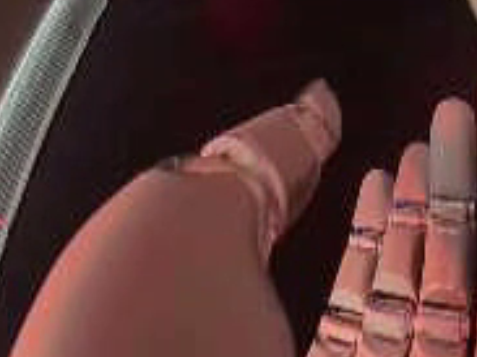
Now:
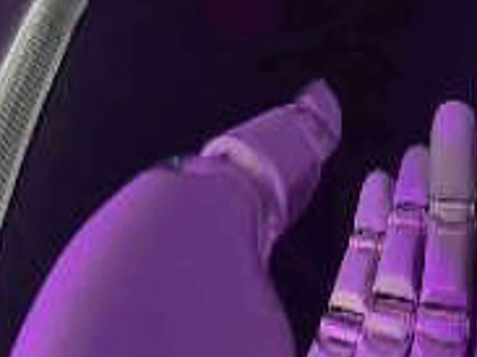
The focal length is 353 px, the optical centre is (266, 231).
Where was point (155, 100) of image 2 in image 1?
[171, 111]
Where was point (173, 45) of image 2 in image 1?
[191, 57]
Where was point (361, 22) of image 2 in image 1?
[377, 52]
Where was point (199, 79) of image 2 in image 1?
[216, 94]
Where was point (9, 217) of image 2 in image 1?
[20, 211]
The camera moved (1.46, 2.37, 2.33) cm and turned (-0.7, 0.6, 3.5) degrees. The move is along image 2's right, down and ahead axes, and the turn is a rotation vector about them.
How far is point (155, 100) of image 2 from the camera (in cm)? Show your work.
Match in image 1: (171, 111)
Lens distortion: too large to triangulate
Depth by eye ≈ 92.2 cm
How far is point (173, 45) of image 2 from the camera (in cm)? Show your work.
Match in image 1: (191, 57)
Lens distortion: too large to triangulate
Depth by eye ≈ 96.4 cm
